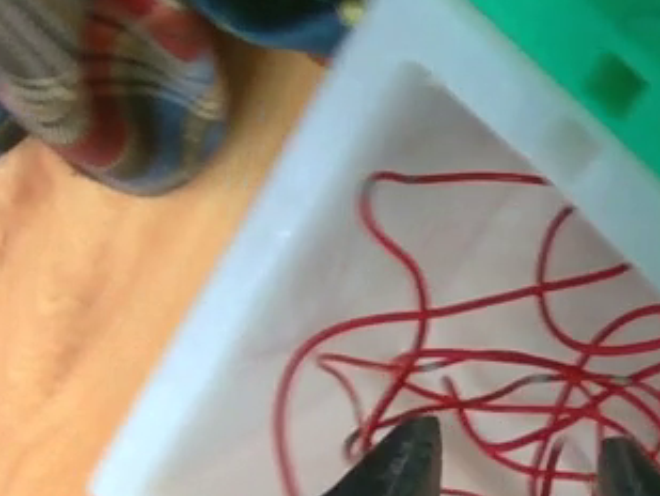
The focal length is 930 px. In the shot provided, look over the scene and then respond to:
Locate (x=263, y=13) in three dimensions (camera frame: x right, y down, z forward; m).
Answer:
(-0.010, -0.037, 0.158)

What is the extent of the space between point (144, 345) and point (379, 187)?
0.160m

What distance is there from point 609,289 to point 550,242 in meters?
0.017

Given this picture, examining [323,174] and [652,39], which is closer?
[652,39]

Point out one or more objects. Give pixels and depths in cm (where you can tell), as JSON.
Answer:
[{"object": "red cables", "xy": [539, 355]}, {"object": "white bin", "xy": [240, 366], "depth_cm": 16.4}]

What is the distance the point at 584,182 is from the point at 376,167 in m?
0.037

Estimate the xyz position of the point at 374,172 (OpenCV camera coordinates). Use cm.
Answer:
(0.7, -1.1, 14.2)

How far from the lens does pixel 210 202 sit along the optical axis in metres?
0.263

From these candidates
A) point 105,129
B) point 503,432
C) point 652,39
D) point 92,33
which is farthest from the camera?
point 503,432

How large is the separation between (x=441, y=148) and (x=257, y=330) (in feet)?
0.141

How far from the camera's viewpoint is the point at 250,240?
5.92 inches

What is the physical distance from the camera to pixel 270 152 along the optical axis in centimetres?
24.7

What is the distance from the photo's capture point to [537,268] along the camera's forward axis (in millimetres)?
199

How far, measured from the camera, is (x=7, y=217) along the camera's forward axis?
314 millimetres

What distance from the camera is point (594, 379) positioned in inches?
7.65

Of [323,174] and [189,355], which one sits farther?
[189,355]

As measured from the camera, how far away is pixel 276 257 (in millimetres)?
149

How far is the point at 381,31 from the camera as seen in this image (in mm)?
128
